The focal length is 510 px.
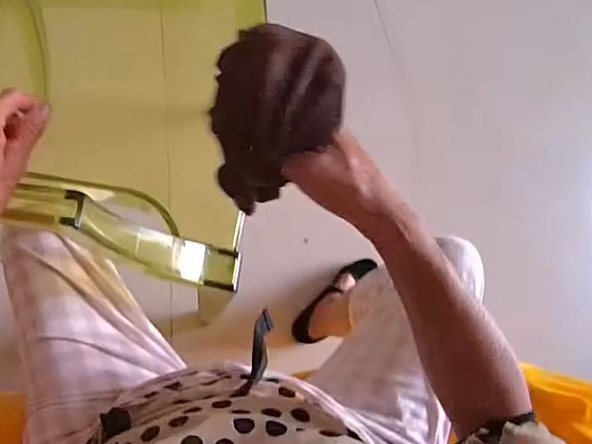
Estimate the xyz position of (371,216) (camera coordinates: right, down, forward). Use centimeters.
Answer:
(5.4, -0.4, 35.3)

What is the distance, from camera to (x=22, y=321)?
0.496m

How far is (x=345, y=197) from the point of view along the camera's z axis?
351mm

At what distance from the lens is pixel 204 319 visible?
99.8 cm

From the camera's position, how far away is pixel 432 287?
353 millimetres

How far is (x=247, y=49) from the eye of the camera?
367mm

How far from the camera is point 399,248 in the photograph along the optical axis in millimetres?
356

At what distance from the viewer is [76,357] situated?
19.13 inches

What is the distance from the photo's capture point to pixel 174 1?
29.12 inches

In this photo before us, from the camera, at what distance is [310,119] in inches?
13.58
